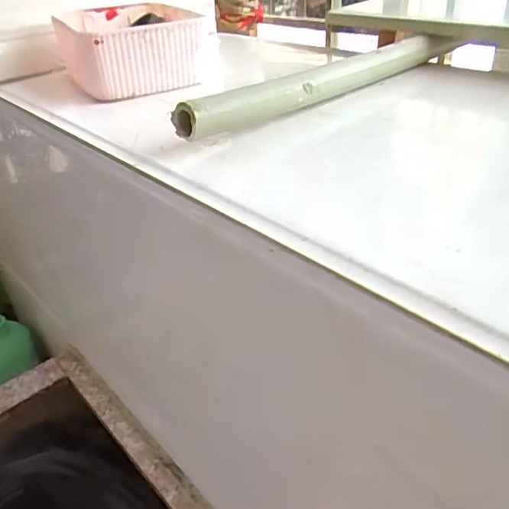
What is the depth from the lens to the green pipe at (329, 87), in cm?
30.7
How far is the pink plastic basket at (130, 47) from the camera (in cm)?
39.8
